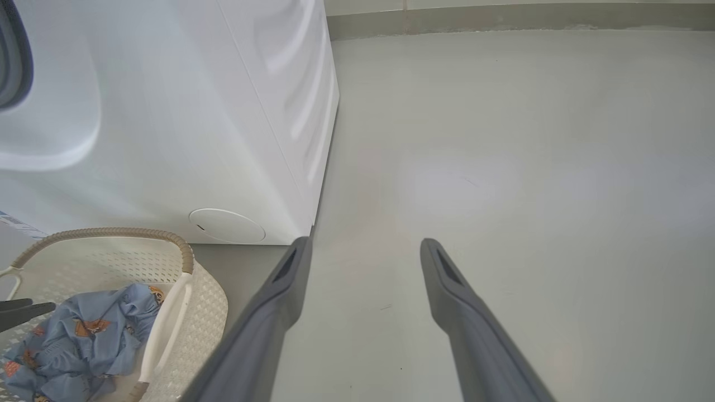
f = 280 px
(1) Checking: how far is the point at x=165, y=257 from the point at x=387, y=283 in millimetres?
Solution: 310
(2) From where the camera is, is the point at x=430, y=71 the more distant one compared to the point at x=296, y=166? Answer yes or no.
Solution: yes
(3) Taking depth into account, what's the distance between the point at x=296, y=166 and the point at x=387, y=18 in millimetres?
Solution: 646
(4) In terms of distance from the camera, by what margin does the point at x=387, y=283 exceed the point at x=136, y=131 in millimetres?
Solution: 153
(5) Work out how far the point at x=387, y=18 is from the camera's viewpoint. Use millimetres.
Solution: 778
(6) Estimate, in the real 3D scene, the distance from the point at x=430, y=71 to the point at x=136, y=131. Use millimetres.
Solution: 654
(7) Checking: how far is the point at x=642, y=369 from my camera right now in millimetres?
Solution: 298
